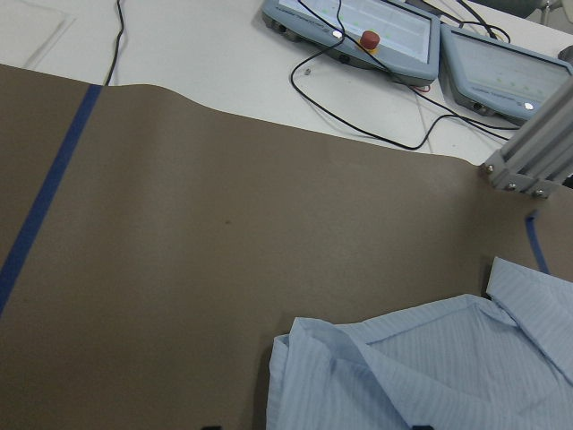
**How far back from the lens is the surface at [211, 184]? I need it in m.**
0.32

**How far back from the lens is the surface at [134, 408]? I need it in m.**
0.22

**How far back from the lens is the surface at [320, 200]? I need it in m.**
0.34

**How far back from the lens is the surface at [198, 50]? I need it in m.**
0.58

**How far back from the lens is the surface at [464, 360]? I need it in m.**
0.28

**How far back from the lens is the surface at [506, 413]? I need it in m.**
0.27

